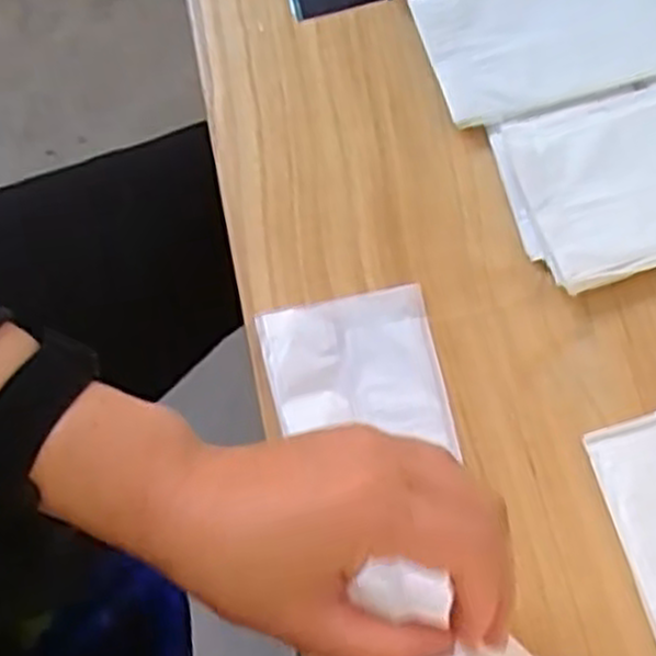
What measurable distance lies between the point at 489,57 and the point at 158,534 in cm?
31.3

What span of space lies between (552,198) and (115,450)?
0.831 feet

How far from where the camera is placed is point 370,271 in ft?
1.412

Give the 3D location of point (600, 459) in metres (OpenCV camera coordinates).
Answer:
(0.125, 0.060, 0.396)

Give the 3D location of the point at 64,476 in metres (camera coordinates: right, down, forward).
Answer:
(-0.086, 0.048, 0.284)

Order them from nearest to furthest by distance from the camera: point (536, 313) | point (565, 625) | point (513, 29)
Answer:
1. point (565, 625)
2. point (536, 313)
3. point (513, 29)

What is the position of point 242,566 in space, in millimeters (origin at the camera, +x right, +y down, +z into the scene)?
(-27, 75, 275)

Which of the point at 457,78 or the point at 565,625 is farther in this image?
the point at 457,78

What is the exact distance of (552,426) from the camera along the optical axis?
0.403 meters

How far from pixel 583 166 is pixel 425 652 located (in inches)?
10.29

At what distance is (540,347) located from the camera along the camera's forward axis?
0.415 metres

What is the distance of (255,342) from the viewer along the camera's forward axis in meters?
0.419

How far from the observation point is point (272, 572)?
0.275 metres

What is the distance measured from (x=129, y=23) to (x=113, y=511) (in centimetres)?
94.7

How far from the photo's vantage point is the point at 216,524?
27.8cm

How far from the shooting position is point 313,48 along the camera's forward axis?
1.577 feet

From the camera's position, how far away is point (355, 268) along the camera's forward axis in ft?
1.415

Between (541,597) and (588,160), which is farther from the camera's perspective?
(588,160)

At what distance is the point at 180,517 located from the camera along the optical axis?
28.1cm

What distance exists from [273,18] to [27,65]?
72.8 centimetres

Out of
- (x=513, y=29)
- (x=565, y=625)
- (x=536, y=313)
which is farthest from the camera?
(x=513, y=29)

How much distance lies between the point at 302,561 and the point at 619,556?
17.8 cm

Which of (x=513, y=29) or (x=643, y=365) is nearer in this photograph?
(x=643, y=365)
